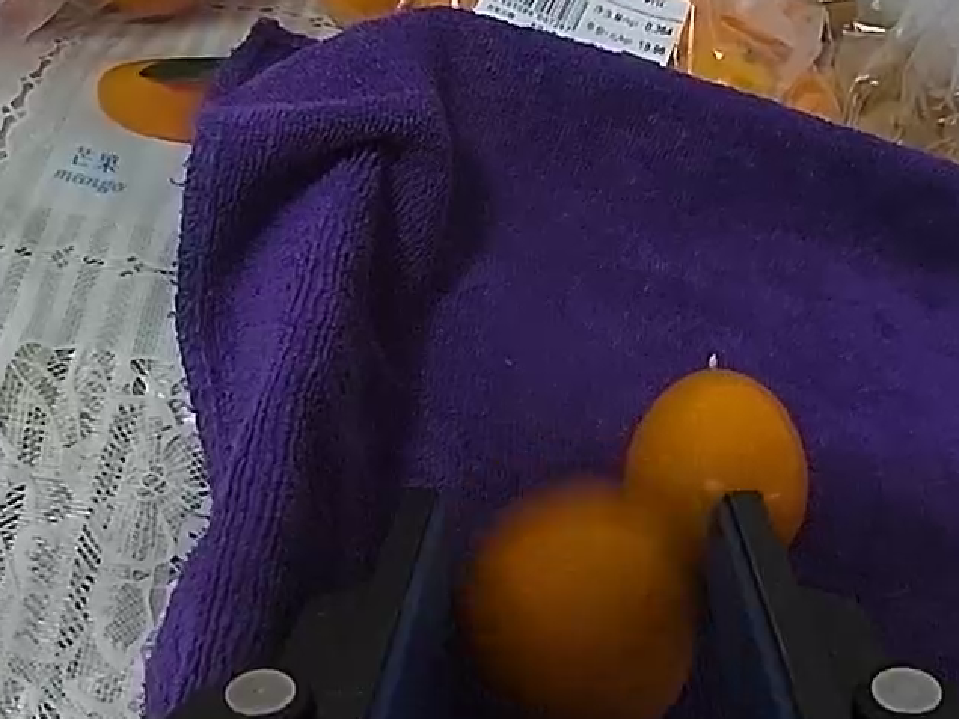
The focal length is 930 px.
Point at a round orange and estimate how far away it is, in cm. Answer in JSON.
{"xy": [716, 434], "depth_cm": 14.7}
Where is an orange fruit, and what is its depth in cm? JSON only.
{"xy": [575, 599], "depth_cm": 11.3}
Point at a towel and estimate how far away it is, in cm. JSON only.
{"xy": [457, 237], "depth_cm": 19.5}
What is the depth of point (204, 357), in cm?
14.6
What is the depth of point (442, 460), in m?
0.161
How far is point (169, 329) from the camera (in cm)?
16.6
